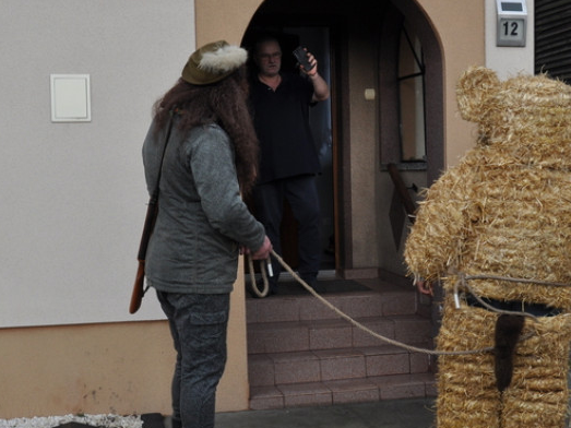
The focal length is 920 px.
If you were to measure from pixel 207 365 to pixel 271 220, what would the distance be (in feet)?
9.55

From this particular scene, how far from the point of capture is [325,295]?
7023 millimetres

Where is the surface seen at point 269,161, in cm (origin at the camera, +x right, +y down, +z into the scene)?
(-12, -40, 703)

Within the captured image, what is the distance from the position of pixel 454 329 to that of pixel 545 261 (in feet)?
1.66

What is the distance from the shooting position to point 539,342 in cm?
392

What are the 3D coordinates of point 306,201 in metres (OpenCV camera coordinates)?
(0.16, -0.10, 7.11)

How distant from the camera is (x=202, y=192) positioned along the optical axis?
4130 mm

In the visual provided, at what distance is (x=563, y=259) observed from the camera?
3.96 m

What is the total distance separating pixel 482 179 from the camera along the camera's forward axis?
13.4 feet

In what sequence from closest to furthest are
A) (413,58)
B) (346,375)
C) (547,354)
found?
(547,354)
(346,375)
(413,58)

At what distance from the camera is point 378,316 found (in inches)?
270

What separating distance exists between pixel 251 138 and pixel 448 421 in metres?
1.59

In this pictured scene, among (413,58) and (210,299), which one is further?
(413,58)

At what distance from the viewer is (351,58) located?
794cm

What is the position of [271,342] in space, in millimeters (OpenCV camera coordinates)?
(-96, 890, 6411)

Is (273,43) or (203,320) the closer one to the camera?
(203,320)

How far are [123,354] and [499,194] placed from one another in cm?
279

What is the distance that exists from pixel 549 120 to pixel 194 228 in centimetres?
167

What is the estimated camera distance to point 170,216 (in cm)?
431

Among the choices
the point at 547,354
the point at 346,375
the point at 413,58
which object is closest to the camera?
the point at 547,354

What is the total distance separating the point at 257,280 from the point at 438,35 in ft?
8.17

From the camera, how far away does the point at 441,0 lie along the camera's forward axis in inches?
237

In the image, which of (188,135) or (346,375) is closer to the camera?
(188,135)
